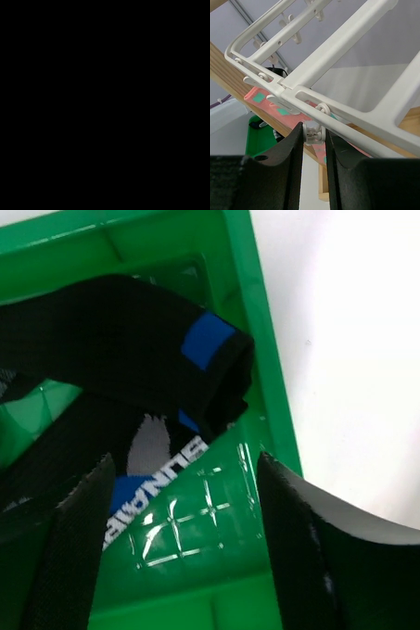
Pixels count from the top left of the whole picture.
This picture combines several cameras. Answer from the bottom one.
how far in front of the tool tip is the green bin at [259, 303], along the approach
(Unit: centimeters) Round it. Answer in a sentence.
The forward offset of the green bin at [259, 303] from the gripper's fingertips along the gripper's pointing direction is 7 centimeters.
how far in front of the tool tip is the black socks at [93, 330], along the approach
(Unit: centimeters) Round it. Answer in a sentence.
The forward offset of the black socks at [93, 330] from the gripper's fingertips along the gripper's pointing direction is 7 centimeters.
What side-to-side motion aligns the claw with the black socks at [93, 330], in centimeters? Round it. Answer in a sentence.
With respect to the gripper tips, the lateral displacement of the black socks at [93, 330] is 5 centimeters to the left.
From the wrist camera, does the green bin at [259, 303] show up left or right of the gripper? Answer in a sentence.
Aligning the TCP with the green bin at [259, 303] requires a shift to the right.
